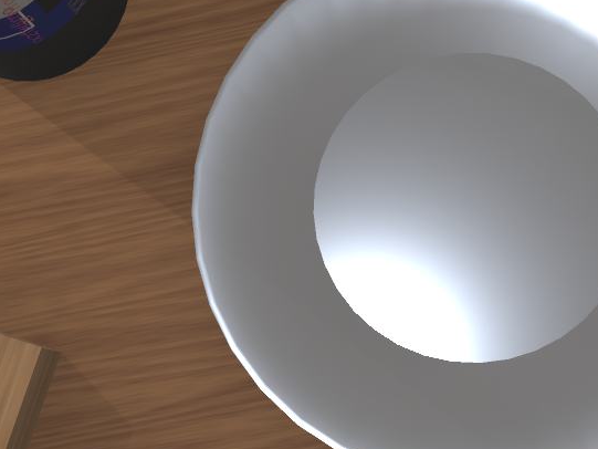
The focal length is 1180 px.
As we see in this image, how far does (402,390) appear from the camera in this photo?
46.2cm

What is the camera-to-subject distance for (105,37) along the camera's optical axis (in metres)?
0.510

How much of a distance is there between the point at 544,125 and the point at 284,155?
0.351 feet

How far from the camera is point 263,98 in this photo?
1.592ft

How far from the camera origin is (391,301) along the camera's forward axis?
0.475 metres

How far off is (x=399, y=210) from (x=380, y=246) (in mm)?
16

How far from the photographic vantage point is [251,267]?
474 millimetres

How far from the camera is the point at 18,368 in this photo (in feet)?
1.534

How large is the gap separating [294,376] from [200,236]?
6.8 centimetres

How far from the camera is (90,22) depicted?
0.489 meters

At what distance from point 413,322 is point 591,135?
0.344 ft

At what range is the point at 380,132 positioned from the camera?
0.488 m

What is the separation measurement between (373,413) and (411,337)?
0.035 meters

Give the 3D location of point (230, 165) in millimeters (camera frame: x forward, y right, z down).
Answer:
(481, -28, -24)

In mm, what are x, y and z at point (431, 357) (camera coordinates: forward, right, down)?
(469, 53, 53)

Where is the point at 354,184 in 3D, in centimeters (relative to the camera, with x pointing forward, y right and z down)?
(48.5, 2.3, -1.7)

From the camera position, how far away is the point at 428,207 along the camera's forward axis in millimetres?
480

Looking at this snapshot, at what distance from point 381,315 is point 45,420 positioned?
0.146 m
